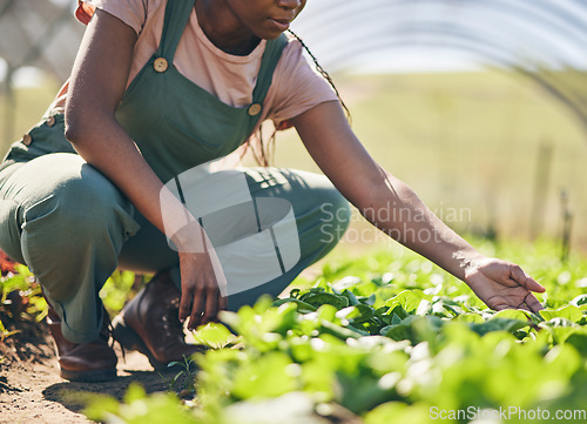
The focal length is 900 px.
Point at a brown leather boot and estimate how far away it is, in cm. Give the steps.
Pixel: (154, 324)
Edges: (147, 284), (163, 369)
Apparent span = sqrt((163 - 147)**2 + (369 - 284)**2) = 86 px
True span ~ 17.0 cm
Depth = focal length * true span / apparent span = 900 * 17.0 / 86 = 177.9 cm
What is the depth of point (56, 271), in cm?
154.0
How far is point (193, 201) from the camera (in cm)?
184.7
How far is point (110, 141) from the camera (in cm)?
150.0
